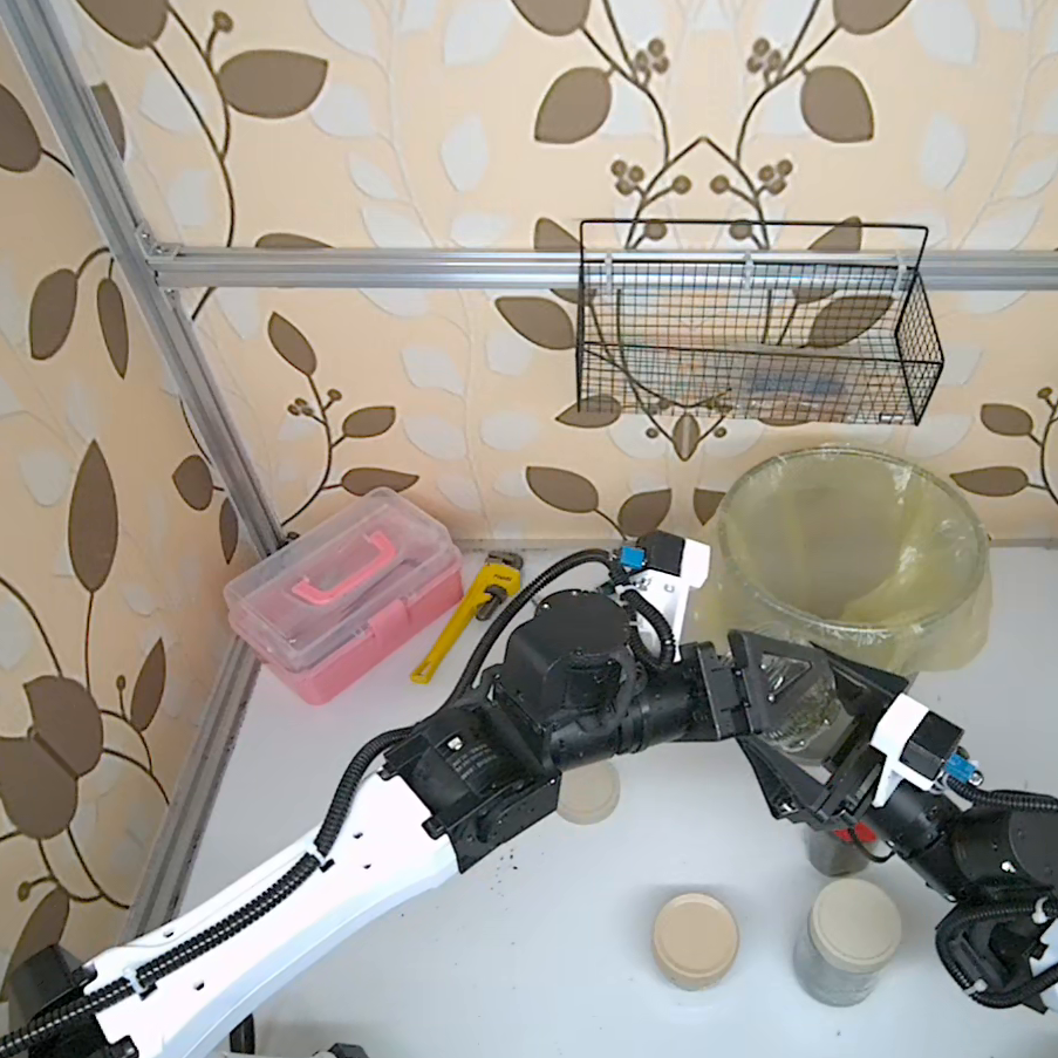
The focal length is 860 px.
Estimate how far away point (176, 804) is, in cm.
103.6
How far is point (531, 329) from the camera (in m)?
1.00
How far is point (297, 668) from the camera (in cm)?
100.9
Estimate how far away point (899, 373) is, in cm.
94.4
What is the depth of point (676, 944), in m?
0.81
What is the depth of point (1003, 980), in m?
0.60
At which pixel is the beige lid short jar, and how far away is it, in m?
(695, 939), 0.813 m
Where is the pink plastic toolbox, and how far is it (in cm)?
(326, 609), 101.4 cm
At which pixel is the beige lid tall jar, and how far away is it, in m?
(853, 926), 0.760 m
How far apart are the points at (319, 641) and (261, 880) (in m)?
0.60
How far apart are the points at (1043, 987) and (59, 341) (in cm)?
100.4
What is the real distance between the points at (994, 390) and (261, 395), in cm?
92.2
